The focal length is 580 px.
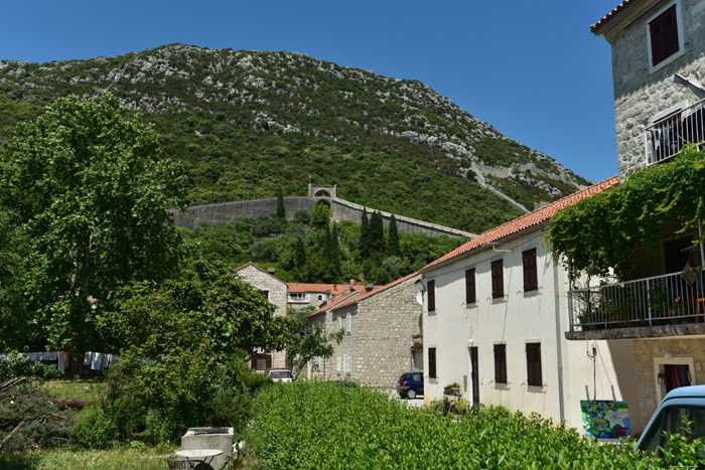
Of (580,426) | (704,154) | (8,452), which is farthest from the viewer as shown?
(580,426)

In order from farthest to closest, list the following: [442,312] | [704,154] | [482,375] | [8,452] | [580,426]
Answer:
[442,312]
[482,375]
[580,426]
[8,452]
[704,154]

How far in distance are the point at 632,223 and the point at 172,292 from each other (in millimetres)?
14382

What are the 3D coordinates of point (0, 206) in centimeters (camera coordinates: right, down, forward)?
(-1506, -121, 2467)

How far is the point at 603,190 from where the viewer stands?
12633 mm

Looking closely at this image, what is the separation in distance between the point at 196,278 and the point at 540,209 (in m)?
12.3

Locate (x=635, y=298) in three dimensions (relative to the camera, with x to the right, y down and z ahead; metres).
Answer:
(6.19, 1.39, 12.63)

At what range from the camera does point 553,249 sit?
14164 millimetres

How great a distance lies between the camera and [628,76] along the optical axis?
46.2 ft

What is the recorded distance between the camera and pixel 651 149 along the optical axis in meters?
13.2

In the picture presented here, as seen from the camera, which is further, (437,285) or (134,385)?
(437,285)

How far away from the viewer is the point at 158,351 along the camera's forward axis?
1712 cm

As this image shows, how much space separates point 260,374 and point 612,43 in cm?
1542

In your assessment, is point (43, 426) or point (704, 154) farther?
point (43, 426)

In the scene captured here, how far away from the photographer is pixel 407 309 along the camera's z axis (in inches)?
1367

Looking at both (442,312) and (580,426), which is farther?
(442,312)

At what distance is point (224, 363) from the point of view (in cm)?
1831

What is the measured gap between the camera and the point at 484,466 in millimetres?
3938

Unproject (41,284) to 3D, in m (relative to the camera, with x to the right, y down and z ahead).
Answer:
(-13.08, 2.08, 24.28)

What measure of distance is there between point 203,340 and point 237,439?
3.67 meters

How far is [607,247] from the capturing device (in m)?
12.5

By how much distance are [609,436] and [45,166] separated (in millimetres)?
24425

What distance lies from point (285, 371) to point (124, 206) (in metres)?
13.8
